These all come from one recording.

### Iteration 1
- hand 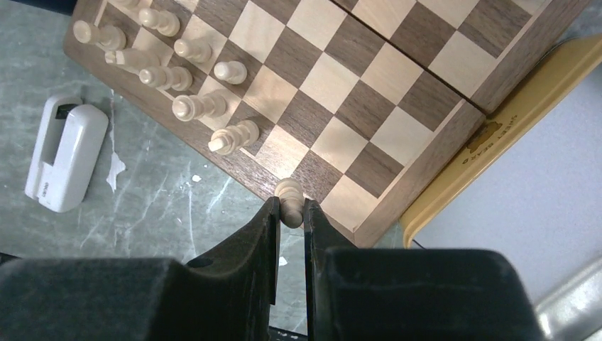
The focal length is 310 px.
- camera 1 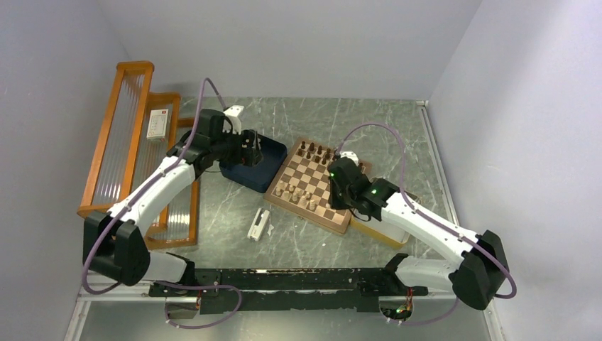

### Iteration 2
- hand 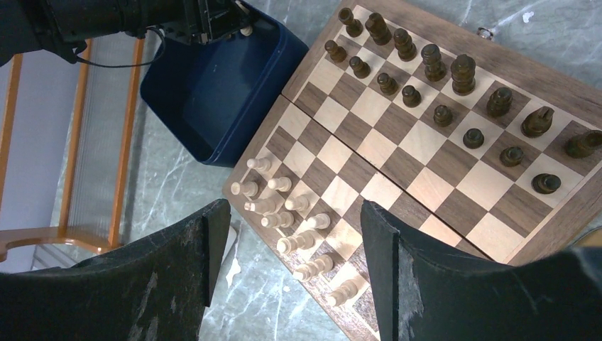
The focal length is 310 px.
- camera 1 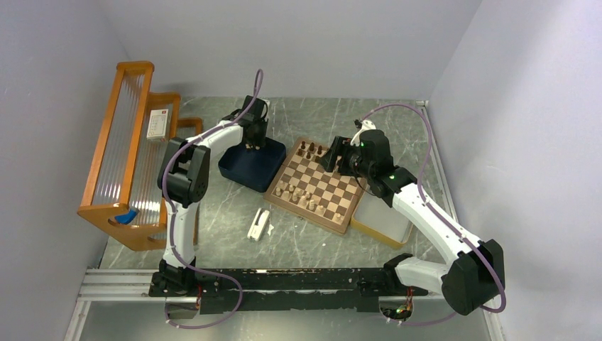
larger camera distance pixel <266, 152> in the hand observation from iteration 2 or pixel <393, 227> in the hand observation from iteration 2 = pixel <266, 152> in the hand observation from iteration 2
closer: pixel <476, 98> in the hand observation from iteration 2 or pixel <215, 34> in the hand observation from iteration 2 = pixel <476, 98> in the hand observation from iteration 2
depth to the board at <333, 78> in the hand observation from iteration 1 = 8.3 in
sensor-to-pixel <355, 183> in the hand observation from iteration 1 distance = 8.9 in
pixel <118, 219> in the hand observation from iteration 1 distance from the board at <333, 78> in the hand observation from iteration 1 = 9.8 in
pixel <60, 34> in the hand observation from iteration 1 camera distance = 10.4 in
